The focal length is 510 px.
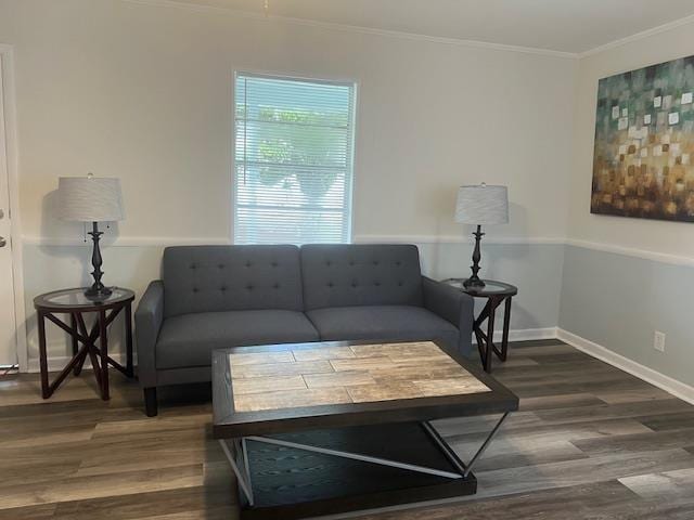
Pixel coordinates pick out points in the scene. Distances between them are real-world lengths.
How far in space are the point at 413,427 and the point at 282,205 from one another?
1.81 metres

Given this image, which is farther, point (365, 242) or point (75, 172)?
point (365, 242)

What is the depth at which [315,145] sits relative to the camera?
360 cm

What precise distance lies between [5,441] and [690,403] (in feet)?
12.3

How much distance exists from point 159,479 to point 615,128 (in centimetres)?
363

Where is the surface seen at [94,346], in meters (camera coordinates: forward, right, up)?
(3.05, -1.51, -0.52)

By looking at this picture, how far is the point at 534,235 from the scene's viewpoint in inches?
163

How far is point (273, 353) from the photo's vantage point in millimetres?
2383

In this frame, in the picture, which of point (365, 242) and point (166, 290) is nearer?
point (166, 290)

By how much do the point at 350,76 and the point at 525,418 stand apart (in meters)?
2.47

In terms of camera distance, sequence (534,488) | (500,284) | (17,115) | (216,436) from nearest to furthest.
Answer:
(216,436) → (534,488) → (17,115) → (500,284)

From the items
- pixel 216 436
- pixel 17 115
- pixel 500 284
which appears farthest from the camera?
pixel 500 284

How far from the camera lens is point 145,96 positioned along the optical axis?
3225 millimetres

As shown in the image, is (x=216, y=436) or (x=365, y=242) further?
(x=365, y=242)

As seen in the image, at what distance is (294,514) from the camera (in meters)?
1.94

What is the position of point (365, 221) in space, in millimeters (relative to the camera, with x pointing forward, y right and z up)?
(3732, 139, 282)

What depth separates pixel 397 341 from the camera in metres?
2.65

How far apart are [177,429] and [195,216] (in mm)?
1428

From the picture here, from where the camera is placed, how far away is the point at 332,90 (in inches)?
141

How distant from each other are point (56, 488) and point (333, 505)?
1133 mm

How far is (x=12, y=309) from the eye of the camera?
125 inches

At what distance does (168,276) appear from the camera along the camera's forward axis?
10.5 ft

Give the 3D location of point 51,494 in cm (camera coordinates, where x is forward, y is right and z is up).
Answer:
(204, -118, -94)
